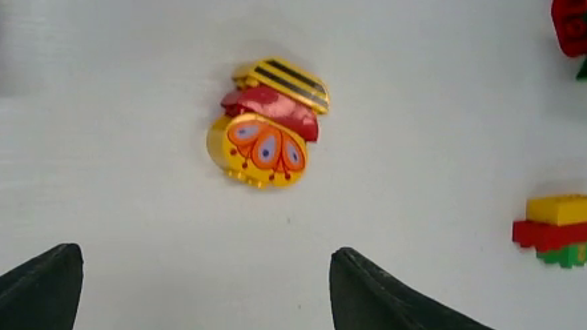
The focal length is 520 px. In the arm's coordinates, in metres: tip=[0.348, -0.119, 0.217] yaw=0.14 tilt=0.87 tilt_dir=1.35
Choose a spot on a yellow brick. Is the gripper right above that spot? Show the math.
Yellow brick: at (555, 209)
Going straight down, the gripper lands at: (94, 199)
Offset right in the picture ~ 0.380 m
Offset up in the picture ~ -0.018 m
Picture right, in the arm's axes = (cos(yaw), sin(yaw)) = (cos(0.14), sin(0.14)) = (0.990, 0.140)
Picture up, in the arm's axes = (-sin(yaw), cos(yaw)) = (-0.140, 0.990)
Move = offset right * picture right + offset up * picture up = 0.380 * (0.990, 0.140) + (-0.018) * (-0.140, 0.990) = (0.379, 0.035) m
Goal = tip + move = (0.348, -0.119) + (0.379, 0.035) = (0.727, -0.084) m
Length of the move = sqrt(0.379**2 + 0.035**2) = 0.381 m
Lined up (within 0.02 m)? 0.381 >= 0.02, so no
